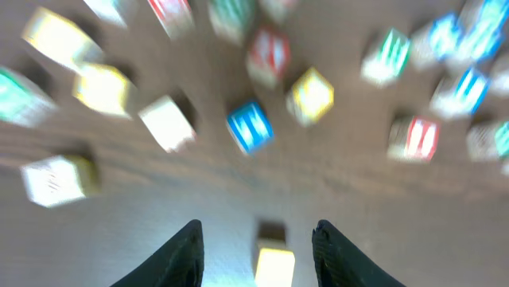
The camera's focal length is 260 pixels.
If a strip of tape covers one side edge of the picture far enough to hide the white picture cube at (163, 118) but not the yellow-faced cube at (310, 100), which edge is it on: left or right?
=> left
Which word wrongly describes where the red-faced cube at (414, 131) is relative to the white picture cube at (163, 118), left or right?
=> left
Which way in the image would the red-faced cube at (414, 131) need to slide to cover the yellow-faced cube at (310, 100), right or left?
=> left
